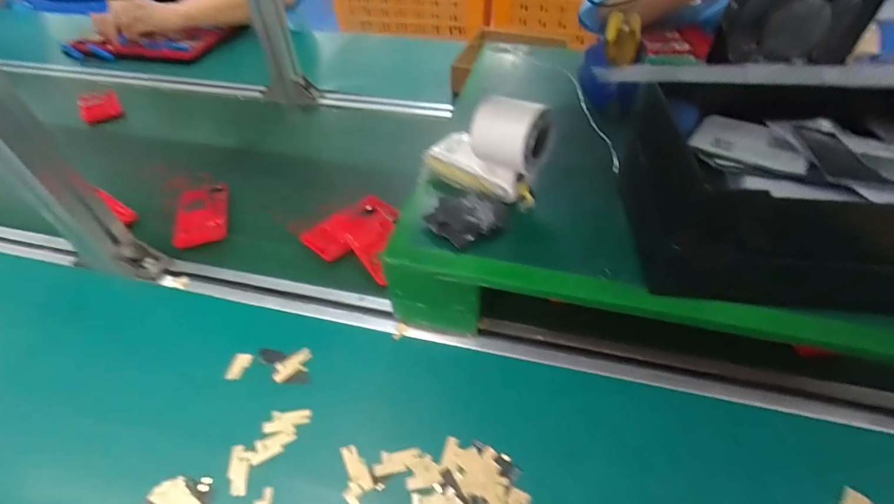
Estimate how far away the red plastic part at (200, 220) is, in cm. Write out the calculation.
Edges: (200, 187), (200, 245)
True size ≈ 7.9 cm
Size in the image = 245 − 187 = 58 px
Focal length ≈ 420 px
Depth = focal length × true size ÷ size in the image = 420 × 7.9 ÷ 58 = 57.2 cm
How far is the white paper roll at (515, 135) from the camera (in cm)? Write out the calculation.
Edges: (470, 123), (549, 143)
True size ≈ 7.4 cm
Size in the image = √((549 − 470)² + (143 − 123)²) = 81 px
Depth = focal length × true size ÷ size in the image = 420 × 7.4 ÷ 81 = 38.4 cm
